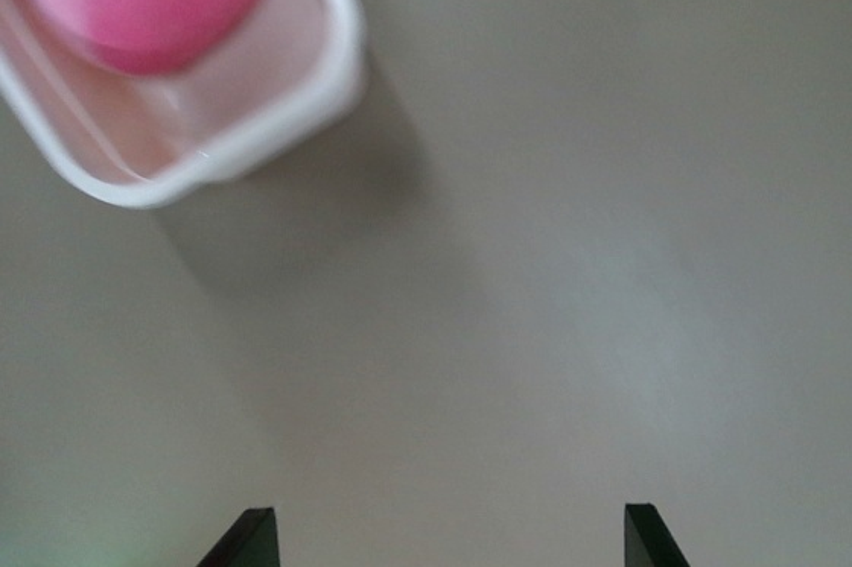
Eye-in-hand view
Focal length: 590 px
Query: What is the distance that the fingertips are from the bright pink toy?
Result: 439 millimeters from the fingertips.
